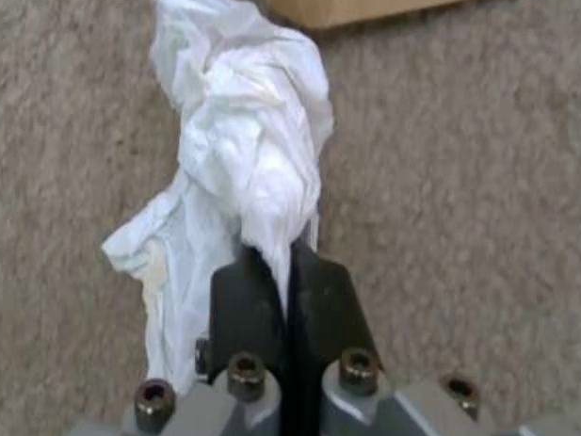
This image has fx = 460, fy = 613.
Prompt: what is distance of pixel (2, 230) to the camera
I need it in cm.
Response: ~13.5 cm

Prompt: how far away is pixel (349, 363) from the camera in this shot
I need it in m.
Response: ~0.090 m

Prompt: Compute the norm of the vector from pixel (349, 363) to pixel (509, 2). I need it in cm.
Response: ~8.7 cm

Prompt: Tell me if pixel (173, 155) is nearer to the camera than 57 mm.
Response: No

